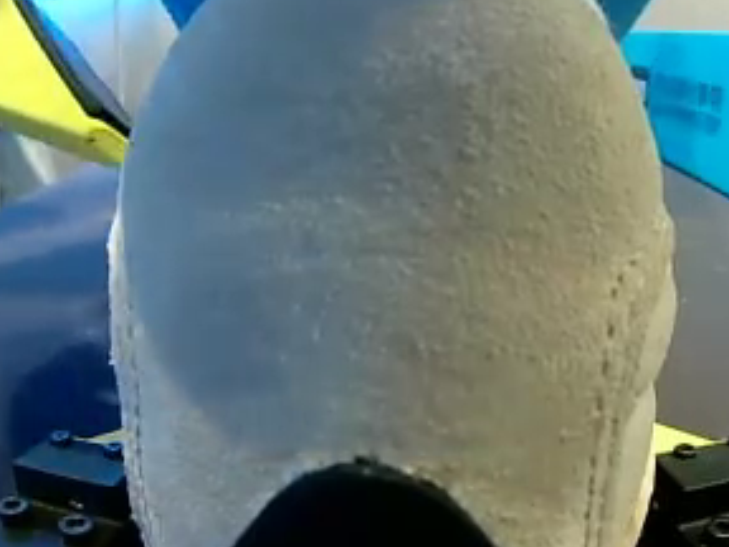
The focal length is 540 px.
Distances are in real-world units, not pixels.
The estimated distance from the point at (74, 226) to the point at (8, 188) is 1.405 m.
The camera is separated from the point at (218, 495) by 0.054 m.
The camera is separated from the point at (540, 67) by 0.047 m.
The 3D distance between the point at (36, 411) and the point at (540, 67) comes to 0.193 m.
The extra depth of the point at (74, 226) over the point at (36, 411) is 0.185 m.
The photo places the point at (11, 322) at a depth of 0.220 m.
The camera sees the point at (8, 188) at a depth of 1.395 m.
